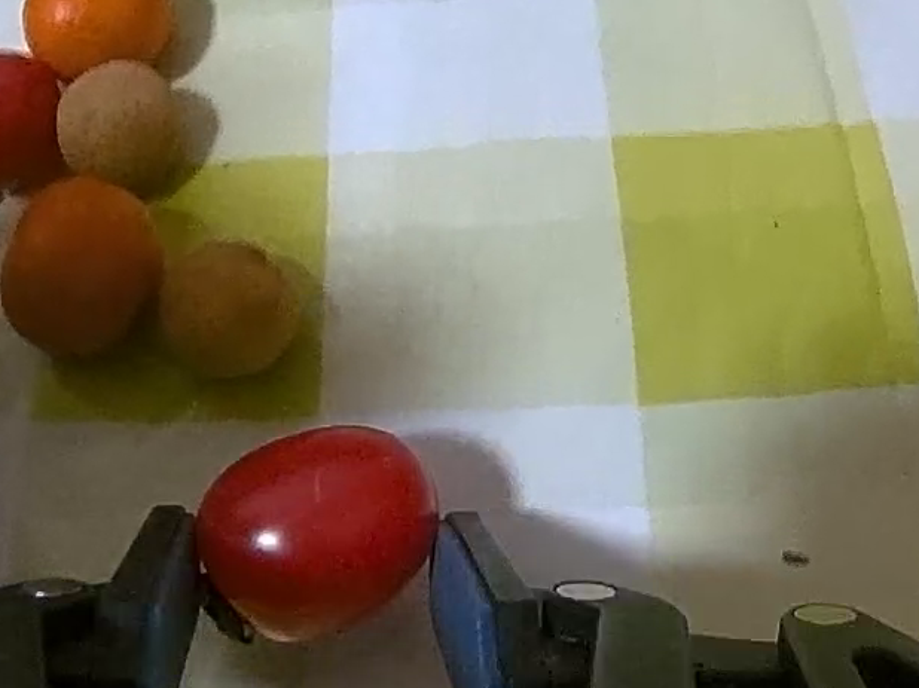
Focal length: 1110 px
Q: narrower than 6 centimetres, the small red tomato at pixel [318, 525]?
A: yes
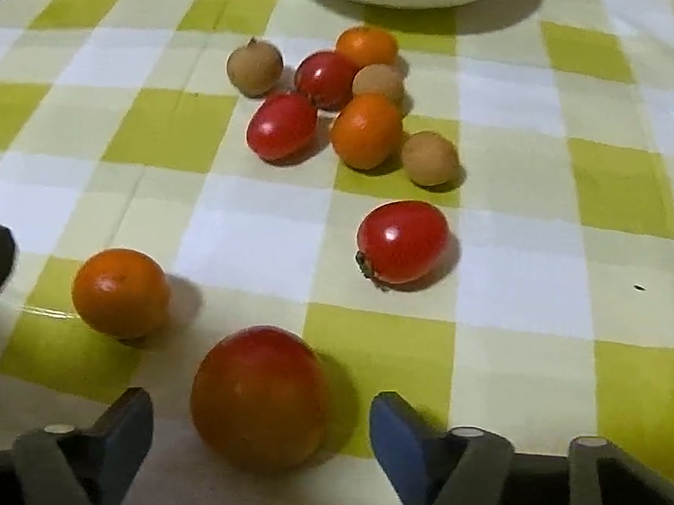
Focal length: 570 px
Q: narrower than 9 centimetres, the larger red-orange fruit at pixel [260, 386]?
A: yes
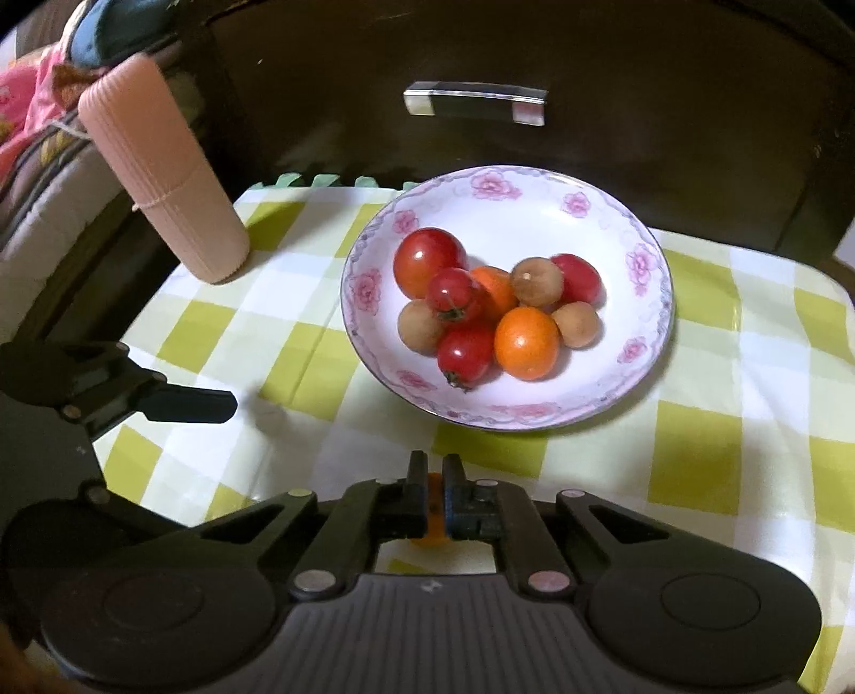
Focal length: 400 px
Q: narrower than 2 centimetres, the small orange fruit at pixel [527, 343]?
A: no
